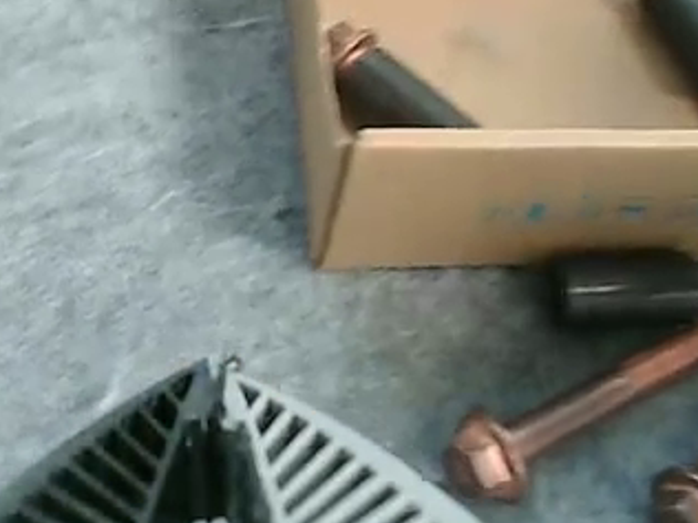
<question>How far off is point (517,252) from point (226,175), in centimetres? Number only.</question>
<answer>7.6</answer>
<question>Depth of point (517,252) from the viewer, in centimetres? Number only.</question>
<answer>24.8</answer>
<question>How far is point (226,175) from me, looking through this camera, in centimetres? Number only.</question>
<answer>25.7</answer>
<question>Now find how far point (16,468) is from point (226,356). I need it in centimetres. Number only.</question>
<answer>5.2</answer>
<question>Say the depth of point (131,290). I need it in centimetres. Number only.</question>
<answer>23.8</answer>
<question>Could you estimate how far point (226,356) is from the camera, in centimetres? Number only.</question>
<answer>23.2</answer>
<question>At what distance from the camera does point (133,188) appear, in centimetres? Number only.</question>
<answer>25.2</answer>
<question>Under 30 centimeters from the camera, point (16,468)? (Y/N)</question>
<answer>Y</answer>
